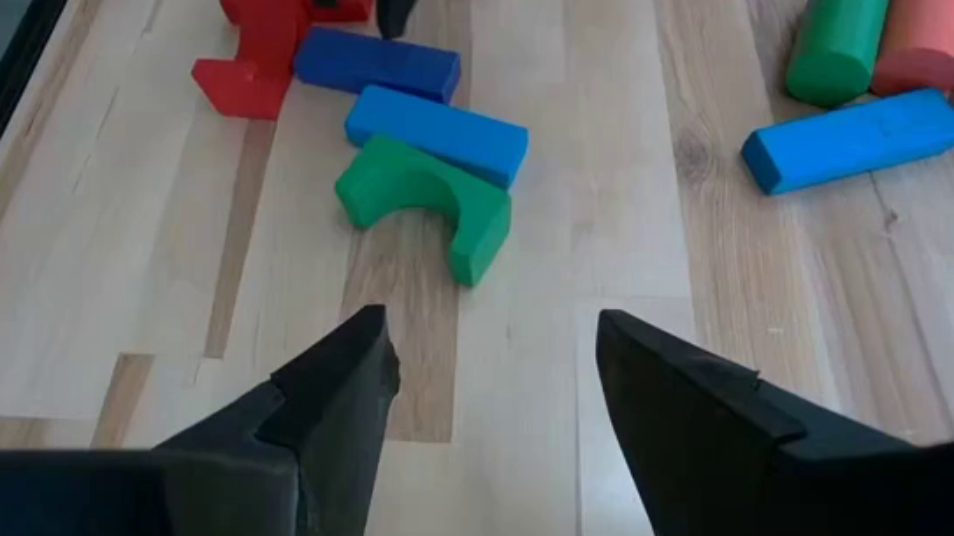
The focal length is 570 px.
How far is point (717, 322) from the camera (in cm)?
20.6
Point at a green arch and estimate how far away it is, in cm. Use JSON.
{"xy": [419, 197], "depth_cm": 22.8}
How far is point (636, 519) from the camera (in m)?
0.181
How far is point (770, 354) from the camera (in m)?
0.199
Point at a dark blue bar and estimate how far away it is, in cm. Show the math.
Pixel: (378, 62)
Opposite edges: (299, 52), (458, 82)
Size in the image = √((458 − 299)² + (82 − 52)²) = 162 px
Real size ≈ 7.8 cm
Depth = focal length × real size ÷ size in the image = 570 × 7.8 ÷ 162 = 27.4 cm
